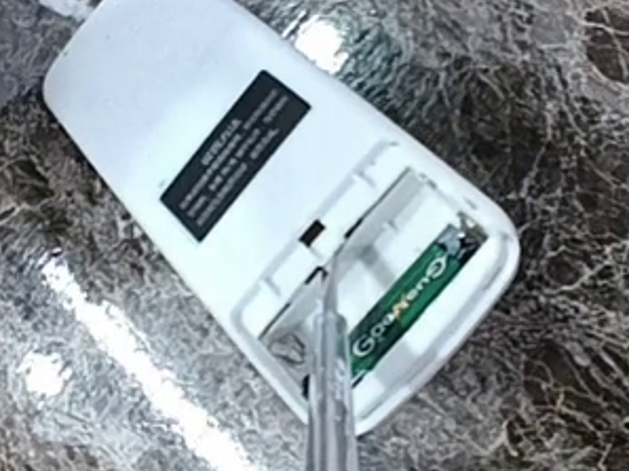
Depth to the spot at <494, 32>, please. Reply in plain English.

The spot at <494, 32> appears at a camera distance of 0.172 m.

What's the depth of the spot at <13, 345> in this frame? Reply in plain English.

Judging by eye, the spot at <13, 345> is 0.201 m from the camera.

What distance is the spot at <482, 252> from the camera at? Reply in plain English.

The depth at the spot at <482, 252> is 0.127 m.

